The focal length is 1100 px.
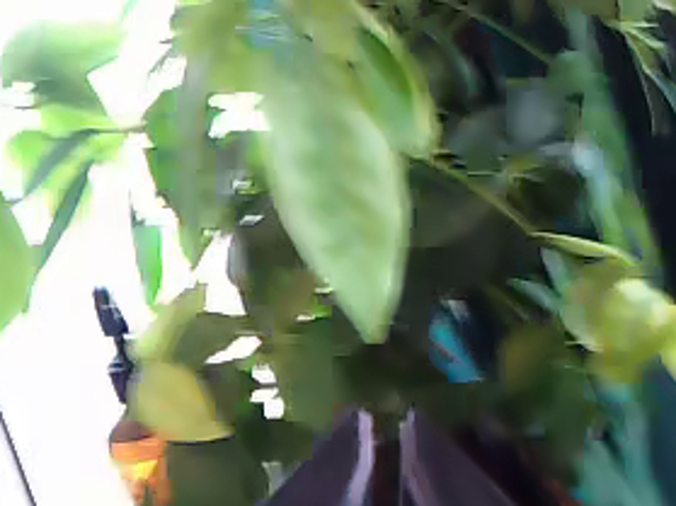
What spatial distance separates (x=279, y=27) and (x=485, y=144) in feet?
0.585

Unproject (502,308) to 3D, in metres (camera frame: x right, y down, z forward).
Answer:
(0.079, 0.027, 0.524)

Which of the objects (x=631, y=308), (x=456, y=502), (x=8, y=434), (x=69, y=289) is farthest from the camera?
(x=69, y=289)

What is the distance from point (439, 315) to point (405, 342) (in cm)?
2.6

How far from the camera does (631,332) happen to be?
0.453 m

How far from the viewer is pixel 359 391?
510 mm

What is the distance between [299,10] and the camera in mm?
324

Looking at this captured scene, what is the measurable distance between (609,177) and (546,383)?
104 millimetres

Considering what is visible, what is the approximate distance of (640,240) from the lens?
47.5 cm

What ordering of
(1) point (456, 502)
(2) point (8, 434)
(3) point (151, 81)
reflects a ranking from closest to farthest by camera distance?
(1) point (456, 502)
(2) point (8, 434)
(3) point (151, 81)

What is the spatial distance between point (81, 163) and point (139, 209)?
6.1cm

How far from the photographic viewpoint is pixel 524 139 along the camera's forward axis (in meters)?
0.481

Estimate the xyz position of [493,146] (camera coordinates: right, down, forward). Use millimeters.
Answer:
(68, -47, 478)

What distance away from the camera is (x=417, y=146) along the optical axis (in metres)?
0.321

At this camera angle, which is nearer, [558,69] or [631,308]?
[631,308]

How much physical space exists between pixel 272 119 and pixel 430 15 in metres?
0.240

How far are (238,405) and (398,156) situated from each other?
0.229 metres

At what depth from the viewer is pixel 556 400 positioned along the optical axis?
0.525m

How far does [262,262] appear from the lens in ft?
1.596

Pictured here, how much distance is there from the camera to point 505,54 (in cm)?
51.5

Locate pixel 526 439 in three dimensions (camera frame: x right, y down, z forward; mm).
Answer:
(99, 98, 579)

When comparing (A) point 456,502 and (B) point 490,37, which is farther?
(B) point 490,37
